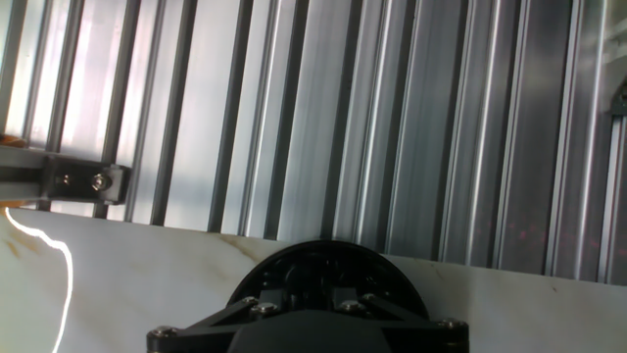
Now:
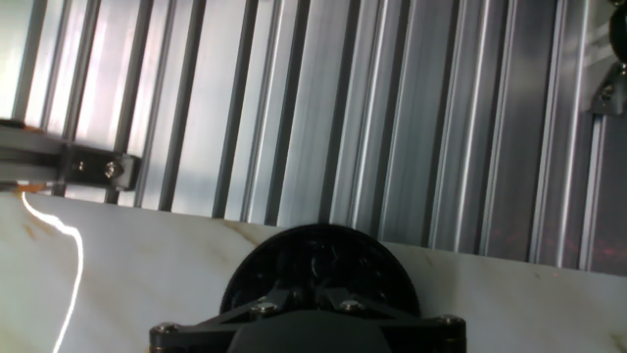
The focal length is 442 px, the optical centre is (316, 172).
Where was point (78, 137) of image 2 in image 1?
[63, 147]
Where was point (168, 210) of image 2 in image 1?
[160, 224]
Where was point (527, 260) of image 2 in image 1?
[543, 269]
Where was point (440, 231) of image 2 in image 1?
[450, 242]
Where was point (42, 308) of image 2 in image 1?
[30, 328]
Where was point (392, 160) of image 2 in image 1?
[399, 166]
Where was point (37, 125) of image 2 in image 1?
[19, 133]
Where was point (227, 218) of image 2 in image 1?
[224, 231]
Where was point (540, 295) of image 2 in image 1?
[556, 308]
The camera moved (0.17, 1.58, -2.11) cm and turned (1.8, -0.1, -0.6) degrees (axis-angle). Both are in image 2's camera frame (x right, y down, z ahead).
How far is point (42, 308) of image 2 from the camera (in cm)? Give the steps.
Match in image 1: (30, 328)
Lens distortion: small
Corrected for the turn = (30, 328) rotated by (-1.8, 0.1, 0.6) degrees = (26, 341)
Parallax in y = 341 - 308 = 33 px
Pixels from centre = 341 - 172 = 169 px
Depth = (focal length × move down - pixels from centre × move ahead) / parallax = (442 × 1.58 - 169 × (-2.11)) / 33 = (698.36 - (-356.59)) / 33 = 1054.95 / 33 = 32.0 cm
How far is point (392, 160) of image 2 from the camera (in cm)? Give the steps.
Match in image 1: (399, 166)
Lens distortion: small
Corrected for the turn = (399, 166) rotated by (-1.8, 0.1, 0.6) degrees = (400, 181)
Parallax in y = 181 - 160 = 21 px
Pixels from centre = 181 - 172 = 9 px
Depth = (focal length × move down - pixels from centre × move ahead) / parallax = (442 × 1.58 - 9 × (-2.11)) / 21 = (698.36 - (-18.99)) / 21 = 717.35 / 21 = 34.2 cm
